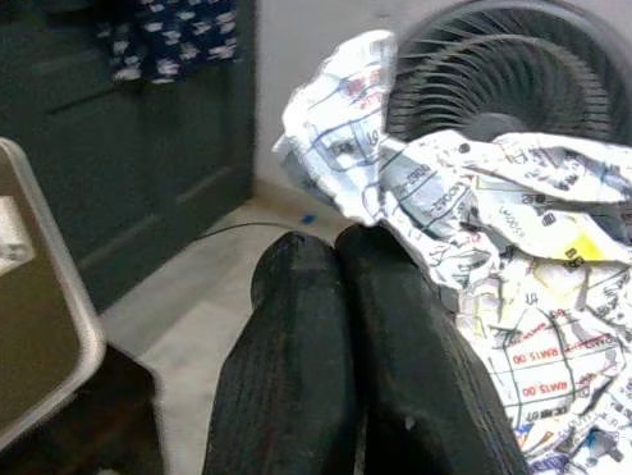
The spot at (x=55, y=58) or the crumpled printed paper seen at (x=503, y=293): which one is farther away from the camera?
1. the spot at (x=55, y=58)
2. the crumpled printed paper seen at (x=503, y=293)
1.
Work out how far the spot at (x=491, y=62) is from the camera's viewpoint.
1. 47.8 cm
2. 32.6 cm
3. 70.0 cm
1.
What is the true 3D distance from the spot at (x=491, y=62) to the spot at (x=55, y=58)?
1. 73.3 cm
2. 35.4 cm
1.
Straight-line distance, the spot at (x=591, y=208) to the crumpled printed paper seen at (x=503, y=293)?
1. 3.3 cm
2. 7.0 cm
1.
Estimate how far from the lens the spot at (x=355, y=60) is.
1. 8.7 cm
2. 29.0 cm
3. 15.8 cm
1.
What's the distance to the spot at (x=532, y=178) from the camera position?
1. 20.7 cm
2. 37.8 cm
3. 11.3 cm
3.
